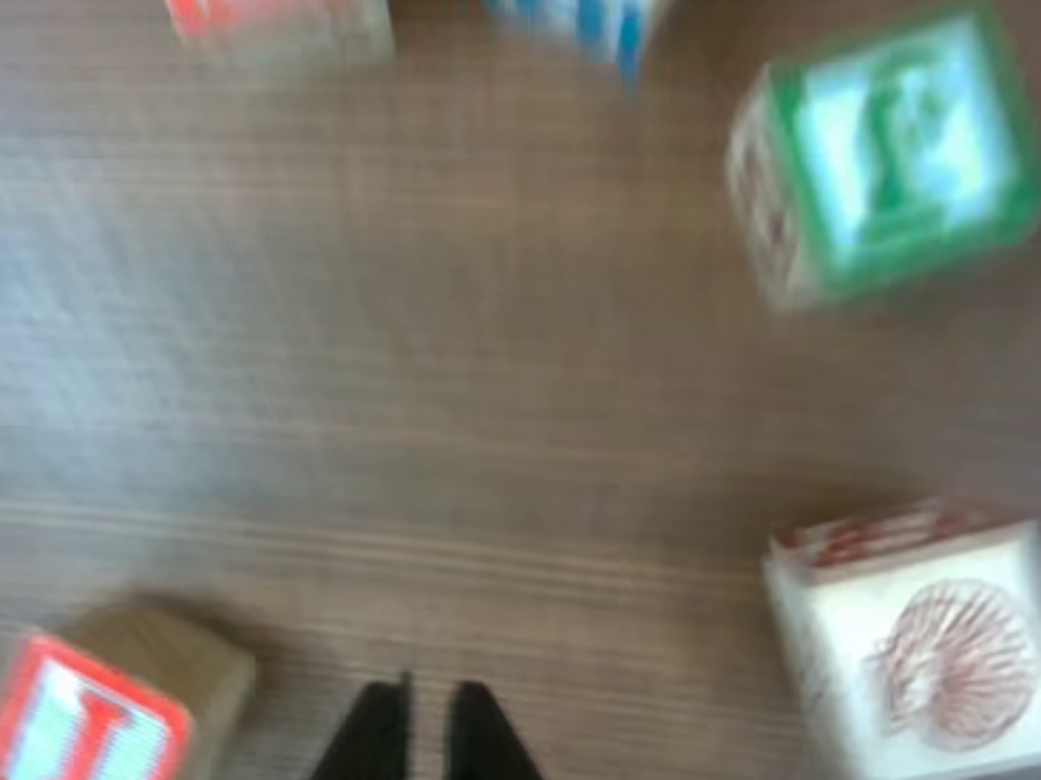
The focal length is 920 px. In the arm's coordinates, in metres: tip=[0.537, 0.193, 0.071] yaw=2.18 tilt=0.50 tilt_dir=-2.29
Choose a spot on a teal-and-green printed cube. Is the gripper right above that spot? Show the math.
Teal-and-green printed cube: at (886, 168)
Going straight down, the gripper lands at: (480, 604)
Gap right in the picture ≈ 0.059 m
Gap up in the picture ≈ 0.067 m
Picture right, in the arm's axes = (cos(yaw), sin(yaw)) = (cos(2.18), sin(2.18)) = (-0.572, 0.820)
Picture up, in the arm's axes = (-sin(yaw), cos(yaw)) = (-0.820, -0.572)
Move = gap right × picture right + gap up × picture up = 0.059 × (-0.572, 0.820) + 0.067 × (-0.820, -0.572) = (-0.089, 0.010) m
New position = tip + move = (0.537, 0.193) + (-0.089, 0.010) = (0.448, 0.203) m
Length of the move = √((-0.089)² + 0.010²) = 0.090 m
Lined up (within 0.02 m)? 0.090 ≥ 0.02, so no
